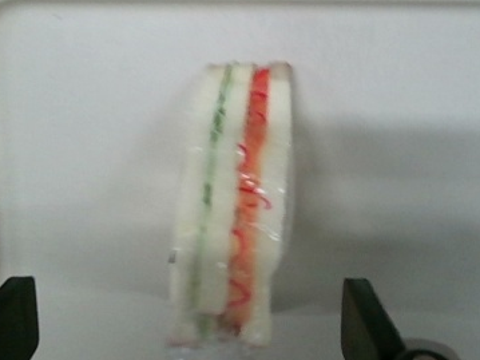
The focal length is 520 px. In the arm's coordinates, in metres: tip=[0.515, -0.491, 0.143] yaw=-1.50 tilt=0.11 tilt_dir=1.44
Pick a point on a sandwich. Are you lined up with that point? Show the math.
Sandwich: pixel (237, 201)
Spot straight below the gripper: (221, 214)
Gap right in the picture: about 0.006 m
Gap up in the picture: about 0.005 m
Picture right, in the arm's axes = (cos(yaw), sin(yaw)) = (cos(-1.50), sin(-1.50)) = (0.071, -0.997)
Picture up, in the arm's axes = (-sin(yaw), cos(yaw)) = (0.997, 0.071)
Move = gap right * picture right + gap up * picture up = 0.006 * (0.071, -0.997) + 0.005 * (0.997, 0.071) = (0.005, -0.006) m
New position = tip + move = (0.515, -0.491) + (0.005, -0.006) = (0.520, -0.497) m
Distance to move = sqrt(0.005^2 + (-0.006)^2) = 0.008 m
Lined up (within 0.02 m)? 0.008 < 0.02, so yes
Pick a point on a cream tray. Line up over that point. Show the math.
Cream tray: pixel (471, 193)
Spot straight below the gripper: (221, 214)
Gap right in the picture: about 0.131 m
Gap up in the picture: about -0.009 m, ignoring height (the point only appears above the landing spot because of the viewpoint)
Picture right, in the arm's axes = (cos(yaw), sin(yaw)) = (cos(-1.50), sin(-1.50)) = (0.071, -0.997)
Picture up, in the arm's axes = (-sin(yaw), cos(yaw)) = (0.997, 0.071)
Move = gap right * picture right + gap up * picture up = 0.131 * (0.071, -0.997) + (-0.009) * (0.997, 0.071) = (0.000, -0.131) m
New position = tip + move = (0.515, -0.491) + (0.000, -0.131) = (0.515, -0.622) m
Distance to move = sqrt(0.000^2 + (-0.131)^2) = 0.131 m
Lined up before moving (within 0.02 m)? 0.131 >= 0.02, so no
